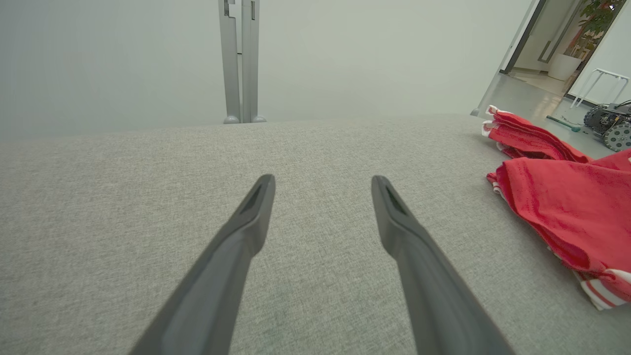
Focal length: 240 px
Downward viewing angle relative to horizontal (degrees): 37
